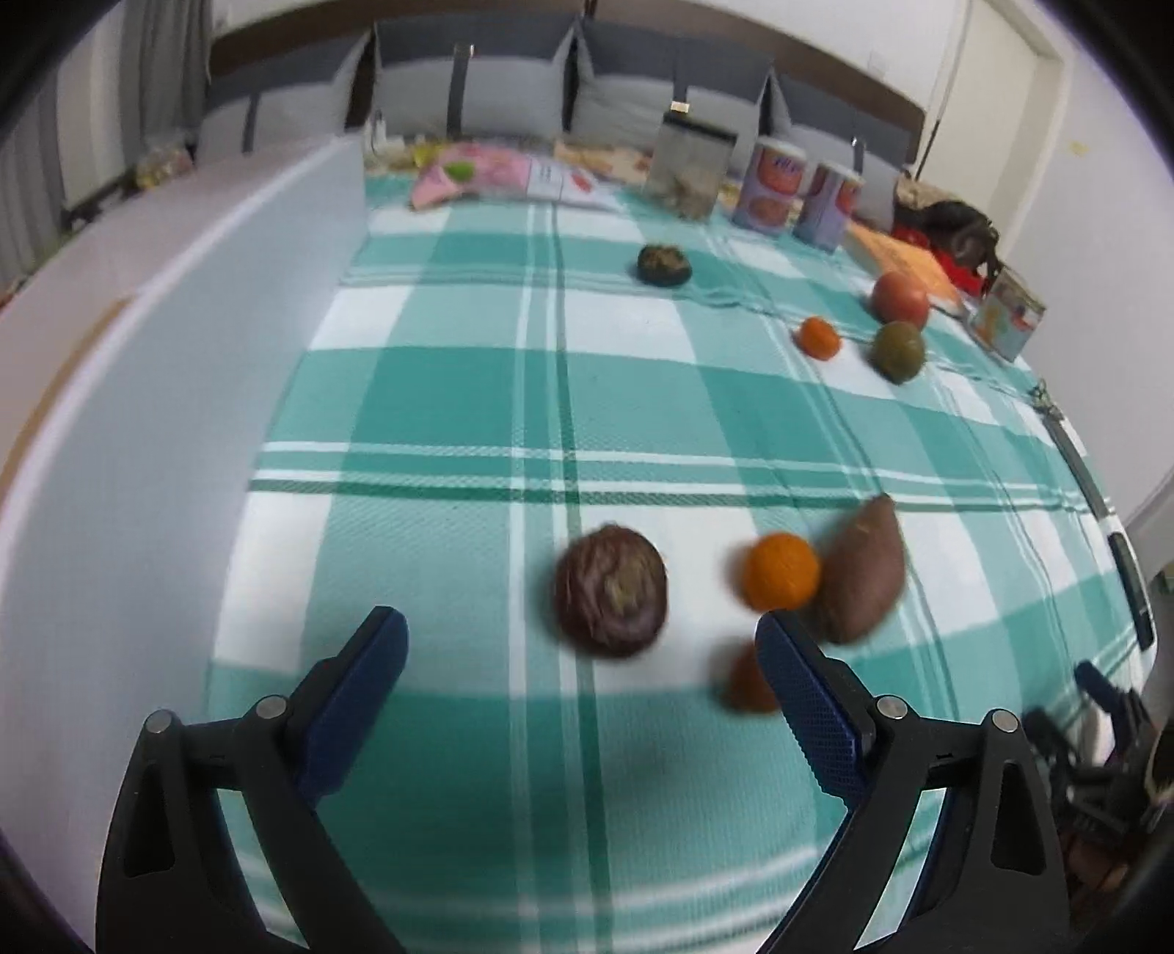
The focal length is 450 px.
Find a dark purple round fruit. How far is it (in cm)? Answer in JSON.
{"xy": [611, 600], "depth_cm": 13.6}
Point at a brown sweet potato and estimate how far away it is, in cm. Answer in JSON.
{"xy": [861, 580], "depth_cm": 14.0}
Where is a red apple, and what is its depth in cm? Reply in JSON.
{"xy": [899, 298], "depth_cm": 33.1}
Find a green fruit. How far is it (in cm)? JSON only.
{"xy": [897, 351], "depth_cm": 27.2}
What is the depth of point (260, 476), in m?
0.17
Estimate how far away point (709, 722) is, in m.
0.14
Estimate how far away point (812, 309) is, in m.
0.34
